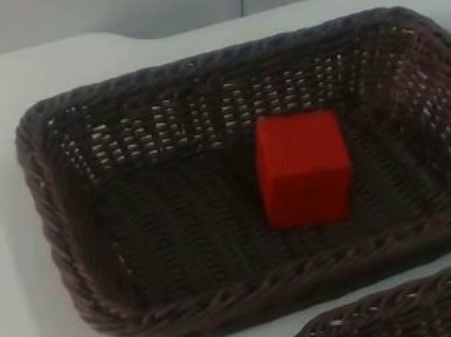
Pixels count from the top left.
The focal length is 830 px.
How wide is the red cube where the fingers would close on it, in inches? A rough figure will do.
2 in
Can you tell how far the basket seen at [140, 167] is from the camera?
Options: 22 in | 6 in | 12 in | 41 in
22 in
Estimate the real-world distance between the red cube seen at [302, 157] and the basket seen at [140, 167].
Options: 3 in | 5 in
5 in
